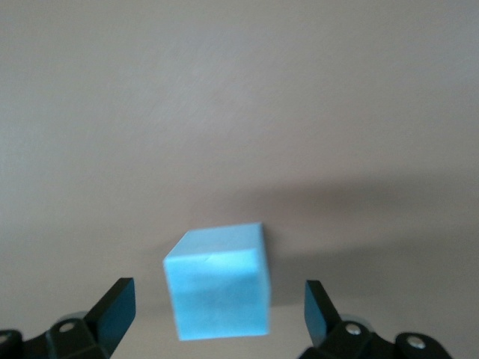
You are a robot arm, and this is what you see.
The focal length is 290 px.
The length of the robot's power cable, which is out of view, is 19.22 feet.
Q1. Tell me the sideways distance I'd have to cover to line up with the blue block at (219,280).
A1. 0.002 m to the left

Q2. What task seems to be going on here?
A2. The gripper seems to be lining up to pick up a blue block.

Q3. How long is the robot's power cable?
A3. The robot's power cable is 19.22 feet long.

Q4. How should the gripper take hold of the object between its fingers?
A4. Squeeze gently on opposite sides.

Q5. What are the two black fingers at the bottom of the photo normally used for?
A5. They are normally used to grip and hold objects.

